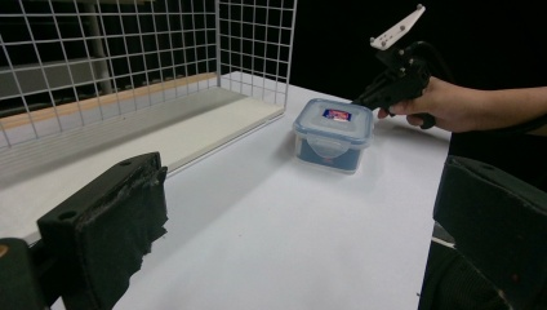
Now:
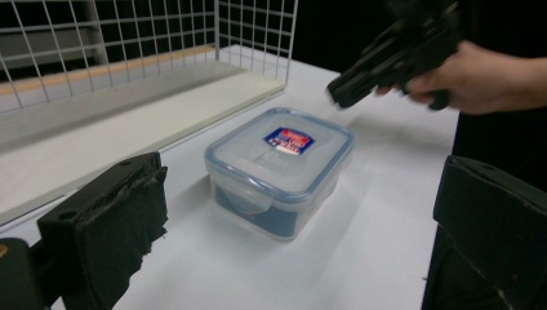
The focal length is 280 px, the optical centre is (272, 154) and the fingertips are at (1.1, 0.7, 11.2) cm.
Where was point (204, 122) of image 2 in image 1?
[208, 147]
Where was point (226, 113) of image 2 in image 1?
[228, 138]
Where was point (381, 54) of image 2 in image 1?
[375, 90]
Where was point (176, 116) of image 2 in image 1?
[181, 142]
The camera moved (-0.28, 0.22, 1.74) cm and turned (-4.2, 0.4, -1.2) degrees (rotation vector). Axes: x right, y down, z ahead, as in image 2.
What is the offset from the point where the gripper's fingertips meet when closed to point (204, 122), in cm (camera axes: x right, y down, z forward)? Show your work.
Same point in image 1: (208, 147)
Lens distortion: small
Corrected for the turn = (208, 147) rotated by (4.2, -0.4, 1.2) degrees = (206, 125)
Shift in y = 125 − 122 = 3 px, too small to triangulate
Estimated depth ≈ 33.0 cm
Right of the camera = (x − centre x) × depth ÷ focal length = (204 − 272) × 33.0 ÷ 280 = -8.0 cm
Down from the camera = (y − centre y) × depth ÷ focal length = (122 − 154) × 33.0 ÷ 280 = -3.8 cm
From the fingertips = (right, down, depth) − fingertips = (-8.0, -3.8, 33.0) − (1.1, 0.7, 11.2) = (-9.1, -4.5, 21.8) cm
Between the fingers? no
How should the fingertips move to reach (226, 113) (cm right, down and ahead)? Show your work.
Same point in image 1: (228, 138)
Lens distortion: small
Corrected for the turn = (228, 138) rotated by (4.2, -0.4, 1.2) degrees = (226, 116)
Shift in y = 116 − 113 = 3 px, too small to triangulate
Estimated depth ≈ 35.8 cm
Right of the camera = (x − centre x) × depth ÷ focal length = (226 − 272) × 35.8 ÷ 280 = -5.9 cm
Down from the camera = (y − centre y) × depth ÷ focal length = (113 − 154) × 35.8 ÷ 280 = -5.2 cm
From the fingertips = (right, down, depth) − fingertips = (-5.9, -5.2, 35.8) − (1.1, 0.7, 11.2) = (-7.0, -5.9, 24.6) cm
Between the fingers? no
